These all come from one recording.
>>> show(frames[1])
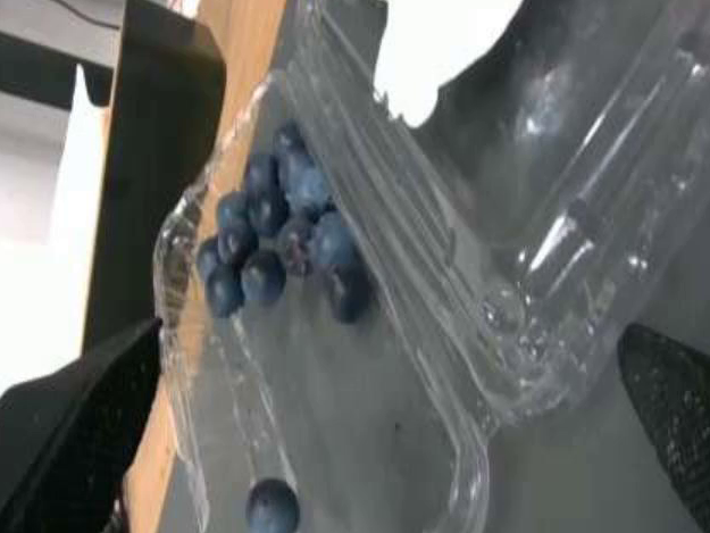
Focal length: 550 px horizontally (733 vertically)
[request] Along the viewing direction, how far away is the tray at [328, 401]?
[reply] The tray at [328, 401] sits about 23.8 cm away.
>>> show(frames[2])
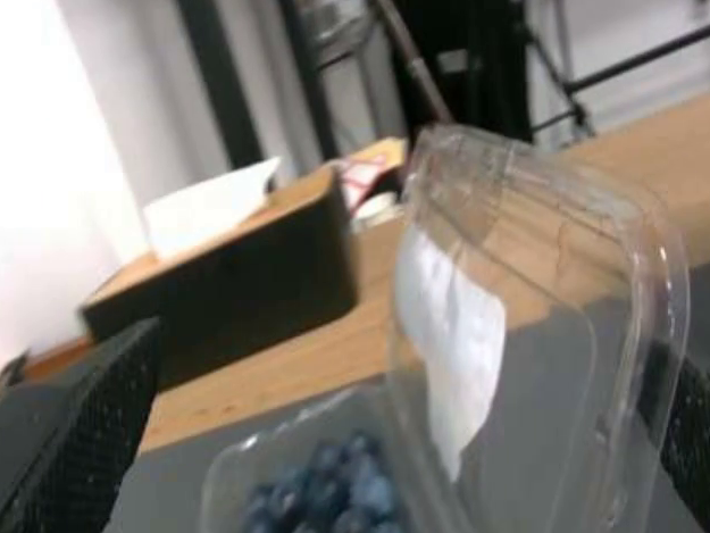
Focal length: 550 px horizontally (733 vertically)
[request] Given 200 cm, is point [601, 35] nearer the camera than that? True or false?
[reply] False
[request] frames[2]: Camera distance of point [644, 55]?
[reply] Estimated at 240.0 cm.
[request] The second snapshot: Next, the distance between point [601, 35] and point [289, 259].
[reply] About 236.4 cm apart.
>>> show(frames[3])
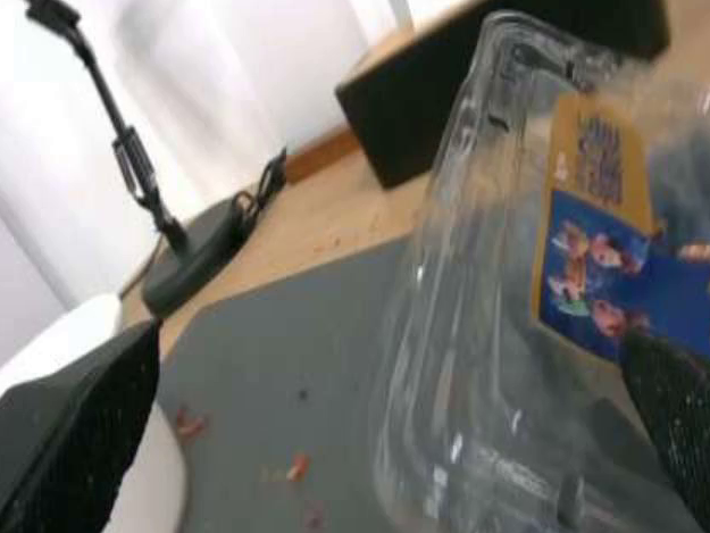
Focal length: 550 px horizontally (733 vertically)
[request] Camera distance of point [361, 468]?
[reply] About 26.0 cm.
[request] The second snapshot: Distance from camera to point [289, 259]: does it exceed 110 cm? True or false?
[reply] False
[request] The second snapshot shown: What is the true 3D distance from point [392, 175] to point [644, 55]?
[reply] Approximately 180.9 cm.
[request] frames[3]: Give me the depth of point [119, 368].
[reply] I'd estimate 10.0 cm.
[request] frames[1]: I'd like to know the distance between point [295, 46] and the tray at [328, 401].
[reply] Looks like 15.2 cm.
